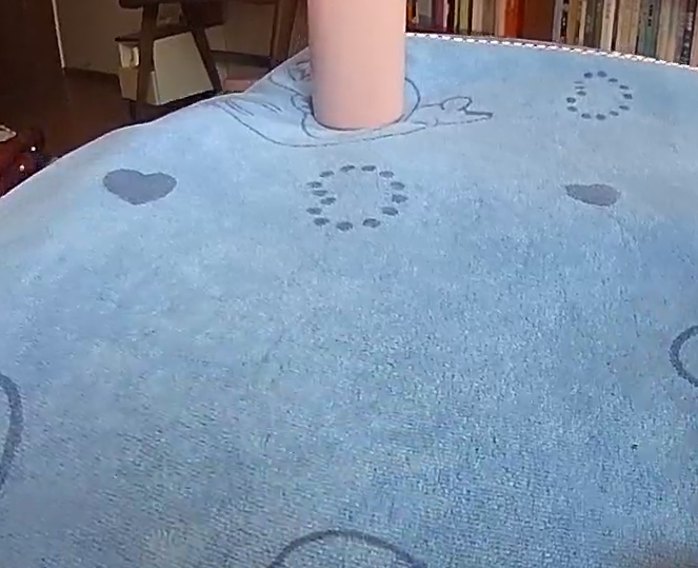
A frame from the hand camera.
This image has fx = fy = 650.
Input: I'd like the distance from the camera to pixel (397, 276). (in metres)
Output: 0.267
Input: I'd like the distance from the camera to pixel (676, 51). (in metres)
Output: 1.278
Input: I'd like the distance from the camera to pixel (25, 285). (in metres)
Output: 0.223
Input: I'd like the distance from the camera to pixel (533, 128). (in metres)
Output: 0.423
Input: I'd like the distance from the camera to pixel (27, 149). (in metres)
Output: 1.580
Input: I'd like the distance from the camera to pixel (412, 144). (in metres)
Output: 0.383
